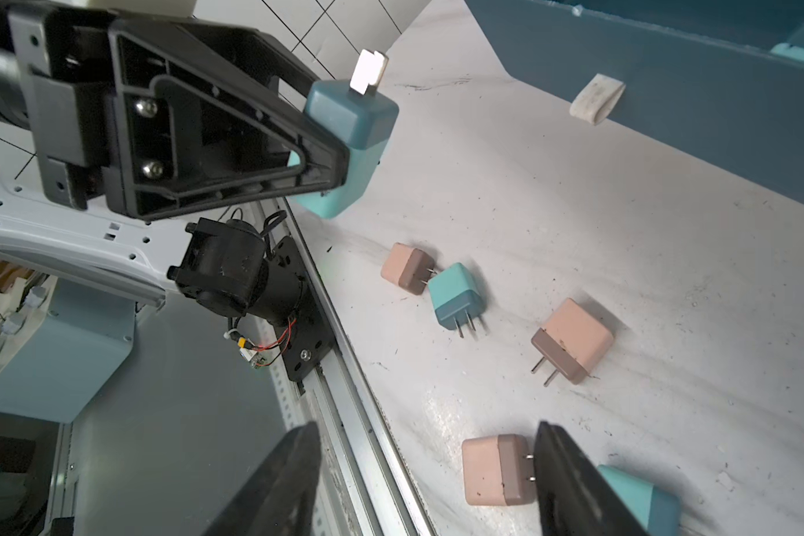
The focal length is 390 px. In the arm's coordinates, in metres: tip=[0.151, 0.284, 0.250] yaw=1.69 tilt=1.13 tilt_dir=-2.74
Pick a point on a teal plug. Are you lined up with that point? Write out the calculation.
Teal plug: pixel (453, 291)
Going straight down, the gripper lands at: (603, 485)
Error right in the image: about -0.097 m
Error up in the image: about 0.145 m
Image right, in the arm's axes = (cos(yaw), sin(yaw)) = (cos(1.69), sin(1.69)) = (-0.119, 0.993)
Image up, in the arm's axes = (-sin(yaw), cos(yaw)) = (-0.993, -0.119)
Move = error right * image right + error up * image up = -0.097 * (-0.119, 0.993) + 0.145 * (-0.993, -0.119) = (-0.132, -0.114) m
New position = tip + move = (0.151, 0.284) + (-0.132, -0.114) = (0.019, 0.170) m
Distance to move = sqrt((-0.132)^2 + (-0.114)^2) = 0.174 m
Lined up (within 0.02 m)? 0.174 >= 0.02, so no
